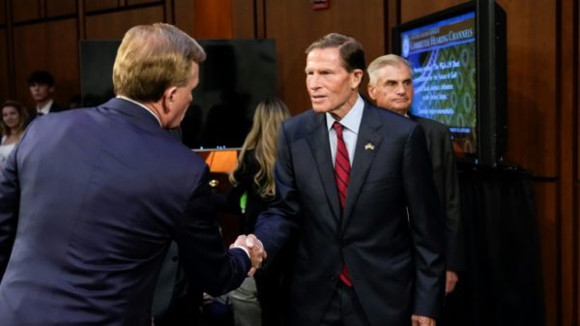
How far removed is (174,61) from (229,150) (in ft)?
11.9

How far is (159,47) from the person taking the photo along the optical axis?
1.85 m

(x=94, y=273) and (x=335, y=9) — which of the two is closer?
(x=94, y=273)

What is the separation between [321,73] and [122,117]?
914 millimetres

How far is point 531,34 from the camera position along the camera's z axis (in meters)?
3.99

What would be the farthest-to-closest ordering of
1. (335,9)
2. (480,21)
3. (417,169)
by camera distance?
(335,9)
(480,21)
(417,169)

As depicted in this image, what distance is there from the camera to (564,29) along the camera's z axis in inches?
153

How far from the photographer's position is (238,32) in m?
5.93

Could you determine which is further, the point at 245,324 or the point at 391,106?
the point at 245,324

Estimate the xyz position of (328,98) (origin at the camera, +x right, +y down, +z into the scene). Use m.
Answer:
(0.13, -0.22, 2.57)

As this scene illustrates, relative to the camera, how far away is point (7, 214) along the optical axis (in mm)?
1866

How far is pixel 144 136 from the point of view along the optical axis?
182 cm

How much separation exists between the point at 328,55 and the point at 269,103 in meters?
1.79

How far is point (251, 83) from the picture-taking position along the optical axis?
5387mm

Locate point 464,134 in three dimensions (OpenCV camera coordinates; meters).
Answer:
(0.88, -0.14, 3.81)

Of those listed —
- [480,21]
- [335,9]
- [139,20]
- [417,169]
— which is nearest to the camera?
[417,169]

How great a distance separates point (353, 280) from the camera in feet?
8.20

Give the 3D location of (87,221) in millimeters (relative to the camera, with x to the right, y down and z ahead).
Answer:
(-469, 134, 1762)

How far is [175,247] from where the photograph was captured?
7.98 ft

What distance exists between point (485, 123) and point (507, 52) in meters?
0.57

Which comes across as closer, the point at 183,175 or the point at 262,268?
the point at 183,175

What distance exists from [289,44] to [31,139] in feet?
13.1

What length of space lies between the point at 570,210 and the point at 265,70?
2.36 meters
